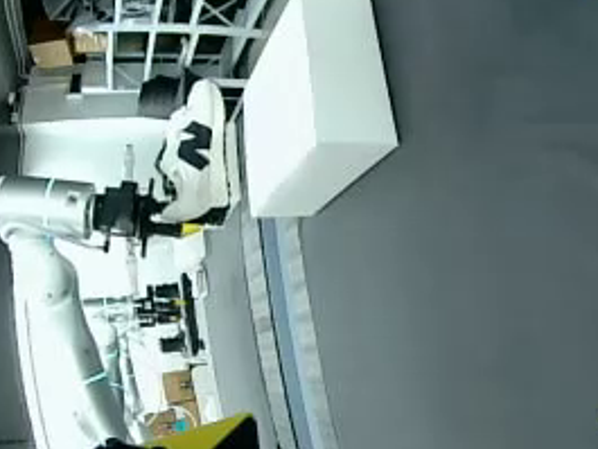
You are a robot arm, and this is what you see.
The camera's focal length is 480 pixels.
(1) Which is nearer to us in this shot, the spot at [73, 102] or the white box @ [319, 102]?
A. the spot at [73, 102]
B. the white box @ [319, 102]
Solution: B
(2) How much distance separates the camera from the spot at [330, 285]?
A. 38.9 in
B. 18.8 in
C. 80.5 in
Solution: A
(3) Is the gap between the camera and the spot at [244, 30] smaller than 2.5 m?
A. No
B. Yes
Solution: A
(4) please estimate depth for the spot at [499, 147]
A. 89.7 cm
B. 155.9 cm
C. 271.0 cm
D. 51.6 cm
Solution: D
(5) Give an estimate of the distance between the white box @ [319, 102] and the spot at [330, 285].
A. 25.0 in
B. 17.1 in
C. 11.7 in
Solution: B
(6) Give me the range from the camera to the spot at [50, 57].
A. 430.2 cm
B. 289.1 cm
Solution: A
